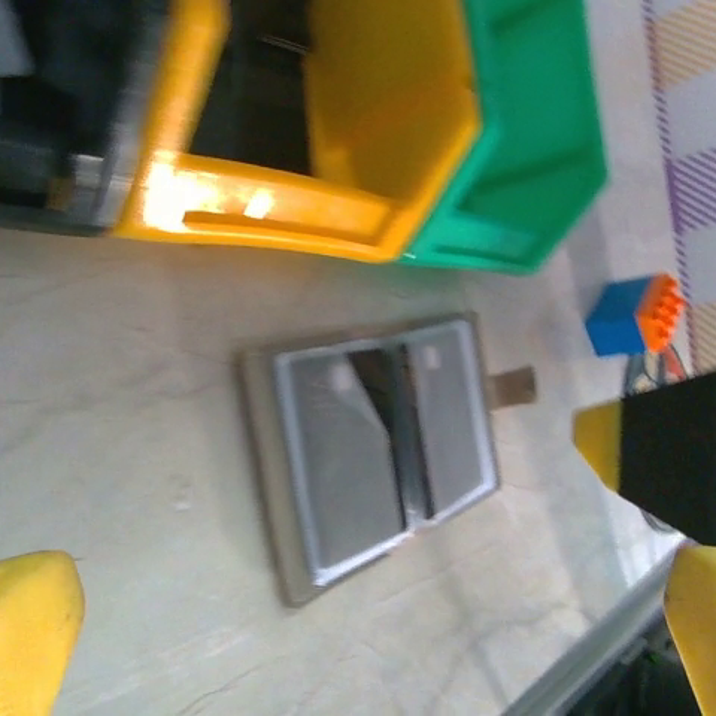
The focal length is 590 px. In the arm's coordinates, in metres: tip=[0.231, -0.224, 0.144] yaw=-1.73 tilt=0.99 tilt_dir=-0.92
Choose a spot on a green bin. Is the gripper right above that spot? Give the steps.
Green bin: pixel (530, 178)
Spot straight below the gripper: (71, 530)
Error right in the image ≈ 0.203 m
Error up in the image ≈ 0.174 m
Image right, in the arm's axes = (cos(yaw), sin(yaw)) = (cos(-1.73), sin(-1.73)) = (-0.159, -0.987)
Image up, in the arm's axes = (-sin(yaw), cos(yaw)) = (0.987, -0.159)
Move = error right × image right + error up × image up = 0.203 × (-0.159, -0.987) + 0.174 × (0.987, -0.159) = (0.139, -0.228) m
Target = tip + move = (0.231, -0.224) + (0.139, -0.228) = (0.370, -0.452) m
Distance to move = √(0.139² + (-0.228)²) = 0.267 m
Lined up (within 0.02 m)? 0.267 ≥ 0.02, so no
